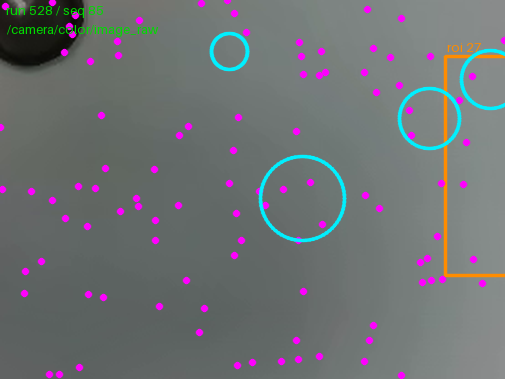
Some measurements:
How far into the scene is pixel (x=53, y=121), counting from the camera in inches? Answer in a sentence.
Pixel (x=53, y=121) sits about 15 inches away.

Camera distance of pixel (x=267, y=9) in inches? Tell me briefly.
Approximately 15 inches.

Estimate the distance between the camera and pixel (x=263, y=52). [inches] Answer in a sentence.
It's about 15 inches away.

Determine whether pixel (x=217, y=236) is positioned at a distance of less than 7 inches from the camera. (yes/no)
no

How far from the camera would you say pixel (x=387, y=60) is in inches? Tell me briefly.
14 inches from the camera.

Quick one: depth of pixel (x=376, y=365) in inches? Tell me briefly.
Estimated at 13 inches.

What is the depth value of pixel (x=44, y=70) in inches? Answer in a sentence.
Pixel (x=44, y=70) sits about 15 inches away.

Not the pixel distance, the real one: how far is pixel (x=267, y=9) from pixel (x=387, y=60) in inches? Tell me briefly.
approx 2 inches

